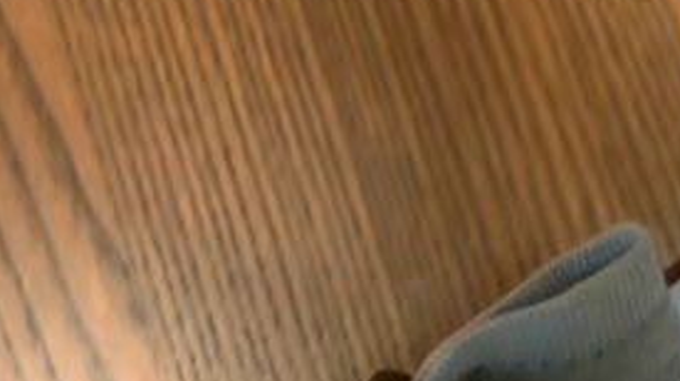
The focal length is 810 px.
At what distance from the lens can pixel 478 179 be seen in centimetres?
15.5

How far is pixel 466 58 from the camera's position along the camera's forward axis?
0.511 ft

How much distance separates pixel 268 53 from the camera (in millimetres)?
164

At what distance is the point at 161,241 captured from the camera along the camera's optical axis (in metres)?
0.17

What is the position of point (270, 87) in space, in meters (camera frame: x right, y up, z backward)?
(-0.014, 0.021, -0.164)

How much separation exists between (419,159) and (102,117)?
66 millimetres

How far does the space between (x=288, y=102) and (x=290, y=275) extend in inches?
1.36

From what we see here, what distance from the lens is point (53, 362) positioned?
0.17 m

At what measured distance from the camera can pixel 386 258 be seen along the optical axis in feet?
0.52

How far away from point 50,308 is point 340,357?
0.06 meters

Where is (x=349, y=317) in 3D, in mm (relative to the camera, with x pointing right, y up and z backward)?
(2, -25, -161)

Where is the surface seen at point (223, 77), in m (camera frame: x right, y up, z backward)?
(-0.023, 0.023, -0.166)

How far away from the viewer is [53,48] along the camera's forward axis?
173mm

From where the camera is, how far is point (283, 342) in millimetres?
163

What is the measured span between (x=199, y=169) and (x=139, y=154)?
1.3 centimetres

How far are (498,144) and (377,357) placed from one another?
48mm

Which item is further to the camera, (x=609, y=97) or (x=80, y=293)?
(x=80, y=293)

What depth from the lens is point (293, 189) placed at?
0.16 meters

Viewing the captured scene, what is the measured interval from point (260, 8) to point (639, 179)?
0.271 ft
